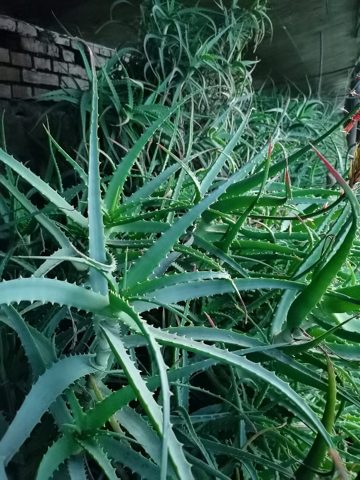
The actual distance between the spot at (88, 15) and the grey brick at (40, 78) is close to 1.5 ft.
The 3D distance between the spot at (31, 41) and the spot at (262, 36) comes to 5.6 ft.
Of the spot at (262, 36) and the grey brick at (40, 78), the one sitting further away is the spot at (262, 36).
